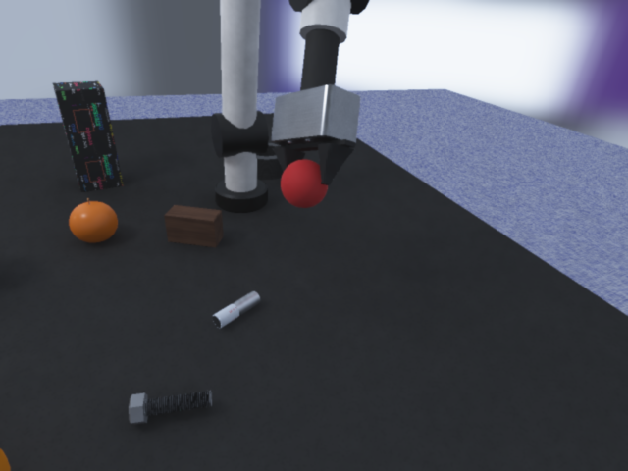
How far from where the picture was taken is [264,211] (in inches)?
30.47

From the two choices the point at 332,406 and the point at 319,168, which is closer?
the point at 332,406

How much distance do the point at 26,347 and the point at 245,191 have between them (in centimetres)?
41.8

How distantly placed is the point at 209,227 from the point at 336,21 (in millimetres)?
345

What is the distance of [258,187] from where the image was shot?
0.781m

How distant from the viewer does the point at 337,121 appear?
1.498 ft

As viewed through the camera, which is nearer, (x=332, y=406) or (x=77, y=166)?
(x=332, y=406)

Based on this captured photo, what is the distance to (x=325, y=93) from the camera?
45.0cm

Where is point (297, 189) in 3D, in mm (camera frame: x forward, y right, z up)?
(477, -19, 54)

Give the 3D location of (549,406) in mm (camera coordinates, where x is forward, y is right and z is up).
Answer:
(429, 250, -182)

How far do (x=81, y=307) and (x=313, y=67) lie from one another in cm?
41.9

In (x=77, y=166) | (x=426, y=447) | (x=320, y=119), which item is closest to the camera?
(x=426, y=447)

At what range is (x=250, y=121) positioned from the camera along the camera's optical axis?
0.697m

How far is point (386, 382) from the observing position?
1.457 ft

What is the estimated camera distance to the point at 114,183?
822 mm

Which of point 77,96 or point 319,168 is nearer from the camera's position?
point 319,168

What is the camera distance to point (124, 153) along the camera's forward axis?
0.995m

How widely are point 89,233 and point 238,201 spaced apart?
0.814 ft

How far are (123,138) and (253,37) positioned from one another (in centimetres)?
63.6

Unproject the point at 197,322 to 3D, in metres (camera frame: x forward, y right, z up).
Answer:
(0.507, -0.146, -0.109)

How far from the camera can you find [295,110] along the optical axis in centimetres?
48.6

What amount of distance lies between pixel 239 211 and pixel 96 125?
31.4 cm

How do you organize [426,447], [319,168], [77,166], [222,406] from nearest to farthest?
[426,447], [222,406], [319,168], [77,166]
